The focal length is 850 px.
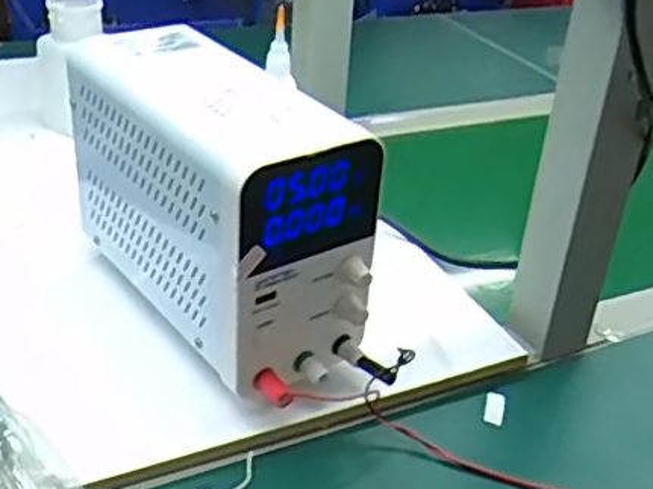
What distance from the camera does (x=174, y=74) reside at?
18.72 inches

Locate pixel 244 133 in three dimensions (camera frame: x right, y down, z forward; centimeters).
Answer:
(-4.0, -5.4, 42.1)

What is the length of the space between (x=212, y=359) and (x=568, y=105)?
24.6 cm

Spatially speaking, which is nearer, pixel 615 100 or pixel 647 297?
pixel 615 100

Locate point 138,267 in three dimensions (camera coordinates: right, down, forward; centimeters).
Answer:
(-11.3, 1.4, 51.6)

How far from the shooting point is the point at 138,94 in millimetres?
462

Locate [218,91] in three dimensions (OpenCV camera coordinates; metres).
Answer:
(-0.058, -0.083, 0.464)

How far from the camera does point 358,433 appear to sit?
0.475 meters

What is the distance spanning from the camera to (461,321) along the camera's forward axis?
0.581 m

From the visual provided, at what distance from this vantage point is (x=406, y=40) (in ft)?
4.923

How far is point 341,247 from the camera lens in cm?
45.6

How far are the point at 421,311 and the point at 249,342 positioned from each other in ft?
0.624

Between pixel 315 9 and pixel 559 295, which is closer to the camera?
pixel 559 295

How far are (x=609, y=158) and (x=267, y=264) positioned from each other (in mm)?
210

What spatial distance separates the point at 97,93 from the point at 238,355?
17.7 centimetres

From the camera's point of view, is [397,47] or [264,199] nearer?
[264,199]

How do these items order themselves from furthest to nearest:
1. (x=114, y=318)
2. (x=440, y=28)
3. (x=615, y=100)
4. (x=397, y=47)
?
(x=397, y=47), (x=440, y=28), (x=114, y=318), (x=615, y=100)

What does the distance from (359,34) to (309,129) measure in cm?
127.6

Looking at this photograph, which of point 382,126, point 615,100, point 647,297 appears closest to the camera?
point 615,100

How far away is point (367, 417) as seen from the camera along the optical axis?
473 millimetres

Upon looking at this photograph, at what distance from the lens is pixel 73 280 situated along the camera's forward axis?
62.9 centimetres

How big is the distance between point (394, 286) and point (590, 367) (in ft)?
0.488

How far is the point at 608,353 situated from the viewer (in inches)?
21.97
